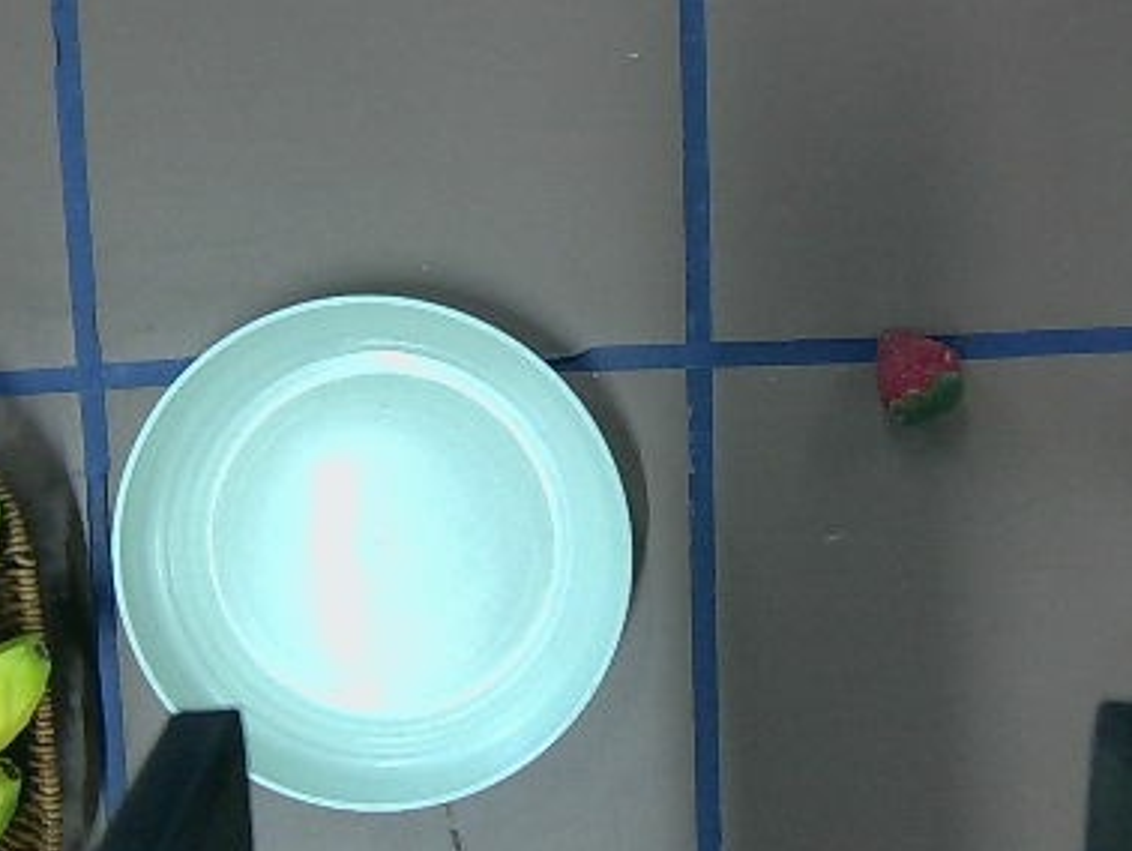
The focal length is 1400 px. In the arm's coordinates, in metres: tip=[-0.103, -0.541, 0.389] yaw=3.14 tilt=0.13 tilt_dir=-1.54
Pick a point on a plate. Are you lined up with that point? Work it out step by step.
Plate: pixel (372, 549)
Going straight down, the gripper lands at: (624, 418)
Offset right in the picture ≈ -0.099 m
Offset up in the picture ≈ -0.049 m
Picture right, in the arm's axes = (cos(yaw), sin(yaw)) = (cos(3.14), sin(3.14)) = (-1.000, 0.002)
Picture up, in the arm's axes = (-sin(yaw), cos(yaw)) = (-0.002, -1.000)
Move = offset right × picture right + offset up × picture up = -0.099 × (-1.000, 0.002) + (-0.049) × (-0.002, -1.000) = (0.099, 0.049) m
Goal = tip + move = (-0.103, -0.541) + (0.099, 0.049) = (-0.004, -0.492) m
Length of the move = √(0.099² + 0.049²) = 0.110 m
Lined up (within 0.02 m)? 0.110 ≥ 0.02, so no
